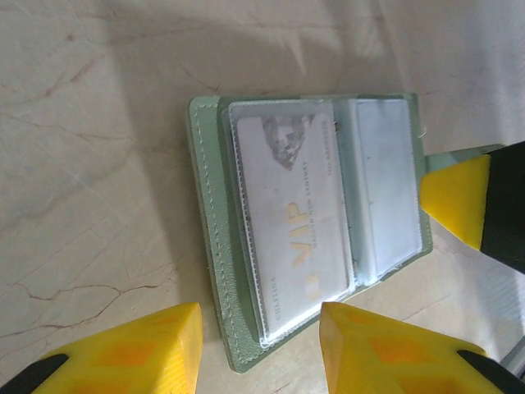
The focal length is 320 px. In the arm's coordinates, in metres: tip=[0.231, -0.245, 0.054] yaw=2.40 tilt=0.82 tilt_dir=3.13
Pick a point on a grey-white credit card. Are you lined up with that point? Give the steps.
Grey-white credit card: pixel (287, 156)
Spot straight below the gripper: (201, 297)
Gap right in the picture ≈ 0.032 m
Gap up in the picture ≈ 0.055 m
Picture right, in the arm's axes = (cos(yaw), sin(yaw)) = (cos(2.40), sin(2.40)) = (-0.737, 0.675)
Picture up, in the arm's axes = (-sin(yaw), cos(yaw)) = (-0.675, -0.737)
Move = gap right × picture right + gap up × picture up = 0.032 × (-0.737, 0.675) + 0.055 × (-0.675, -0.737) = (-0.061, -0.019) m
New position = tip + move = (0.231, -0.245) + (-0.061, -0.019) = (0.170, -0.264) m
Length of the move = √((-0.061)² + (-0.019)²) = 0.064 m
Lined up (within 0.02 m)? 0.064 ≥ 0.02, so no
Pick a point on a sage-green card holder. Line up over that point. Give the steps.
Sage-green card holder: pixel (312, 215)
Spot straight below the gripper: (201, 297)
Gap right in the picture ≈ 0.048 m
Gap up in the picture ≈ 0.030 m
Picture right, in the arm's axes = (cos(yaw), sin(yaw)) = (cos(2.40), sin(2.40)) = (-0.737, 0.675)
Picture up, in the arm's axes = (-sin(yaw), cos(yaw)) = (-0.675, -0.737)
Move = gap right × picture right + gap up × picture up = 0.048 × (-0.737, 0.675) + 0.030 × (-0.675, -0.737) = (-0.056, 0.010) m
New position = tip + move = (0.231, -0.245) + (-0.056, 0.010) = (0.175, -0.235) m
Length of the move = √((-0.056)² + 0.010²) = 0.057 m
Lined up already (within 0.02 m)? 0.057 ≥ 0.02, so no
